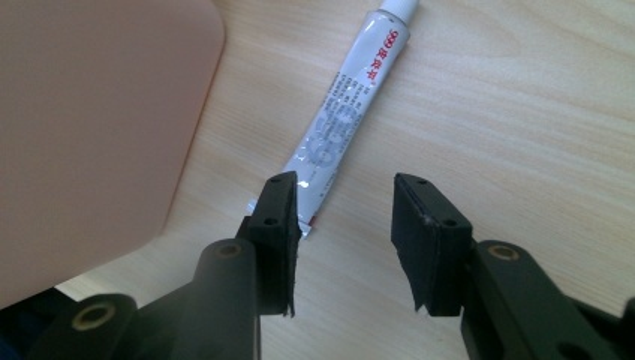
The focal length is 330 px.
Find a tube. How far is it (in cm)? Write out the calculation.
Pixel: (345, 113)
Edges: (324, 100), (361, 119)
Apparent size = √((361 - 324)² + (119 - 100)²) = 42 px
Actual size ≈ 1.9 cm
Depth = focal length × actual size / apparent size = 330 × 1.9 / 42 = 14.9 cm
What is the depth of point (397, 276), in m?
0.167
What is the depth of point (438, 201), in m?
0.083
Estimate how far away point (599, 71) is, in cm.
13.7
